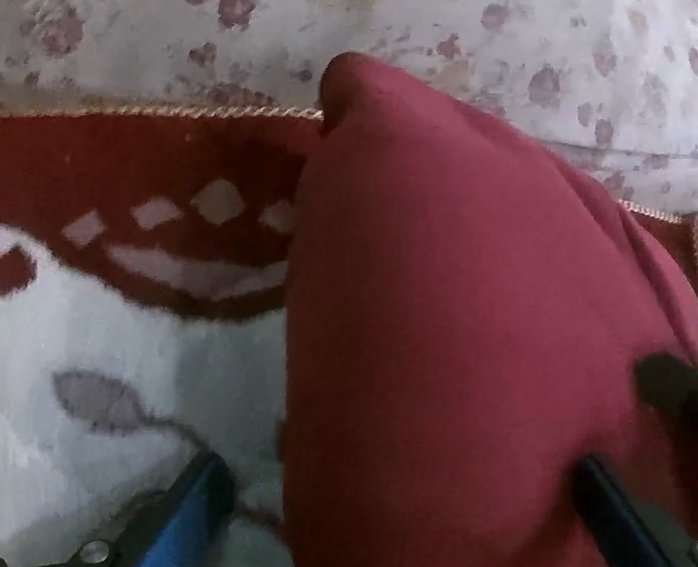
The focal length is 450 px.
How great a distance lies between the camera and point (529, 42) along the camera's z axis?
0.769 ft

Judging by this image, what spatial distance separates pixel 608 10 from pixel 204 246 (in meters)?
0.309

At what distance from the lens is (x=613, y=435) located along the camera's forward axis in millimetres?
106

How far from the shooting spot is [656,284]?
15.2 centimetres

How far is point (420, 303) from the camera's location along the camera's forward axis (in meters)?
0.102

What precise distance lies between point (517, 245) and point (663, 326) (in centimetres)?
7.9

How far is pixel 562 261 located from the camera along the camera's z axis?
12.5 cm

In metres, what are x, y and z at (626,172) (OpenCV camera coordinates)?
(0.224, -0.098, 0.307)

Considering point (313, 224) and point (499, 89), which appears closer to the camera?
point (313, 224)

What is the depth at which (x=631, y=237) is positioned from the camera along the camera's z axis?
16.3cm

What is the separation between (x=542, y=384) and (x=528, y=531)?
37 millimetres

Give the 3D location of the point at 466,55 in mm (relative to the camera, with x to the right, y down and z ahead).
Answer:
(65, -137, 232)

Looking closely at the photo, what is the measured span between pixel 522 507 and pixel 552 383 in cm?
3.4

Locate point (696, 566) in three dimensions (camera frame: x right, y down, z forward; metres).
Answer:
(0.063, 0.051, 0.050)

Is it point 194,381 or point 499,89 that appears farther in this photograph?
point 499,89

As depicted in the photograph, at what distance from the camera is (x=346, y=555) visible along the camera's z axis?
0.267ft

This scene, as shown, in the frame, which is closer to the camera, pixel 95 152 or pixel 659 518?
pixel 659 518

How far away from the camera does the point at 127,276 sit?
143 millimetres

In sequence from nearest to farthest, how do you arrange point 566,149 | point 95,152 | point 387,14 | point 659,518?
point 659,518
point 95,152
point 387,14
point 566,149

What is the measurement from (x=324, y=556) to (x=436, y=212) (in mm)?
88

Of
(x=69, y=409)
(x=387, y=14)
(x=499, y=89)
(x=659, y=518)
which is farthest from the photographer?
(x=499, y=89)

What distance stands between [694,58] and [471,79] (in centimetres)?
24.9

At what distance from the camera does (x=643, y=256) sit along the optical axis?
0.158 meters
